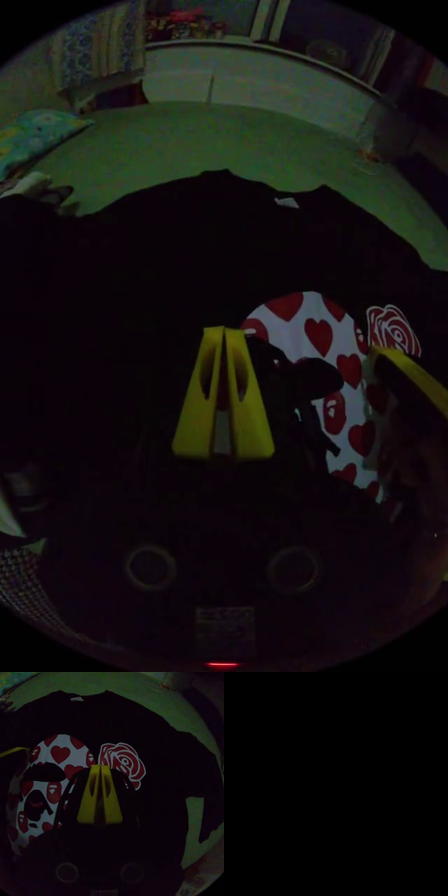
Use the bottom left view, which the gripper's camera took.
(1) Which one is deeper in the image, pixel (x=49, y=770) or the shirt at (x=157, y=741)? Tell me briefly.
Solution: Probably the shirt at (x=157, y=741).
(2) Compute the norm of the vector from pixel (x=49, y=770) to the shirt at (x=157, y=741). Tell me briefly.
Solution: Just about 31.2 centimetres.
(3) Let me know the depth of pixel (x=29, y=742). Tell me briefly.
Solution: About 17.5 centimetres from the camera.
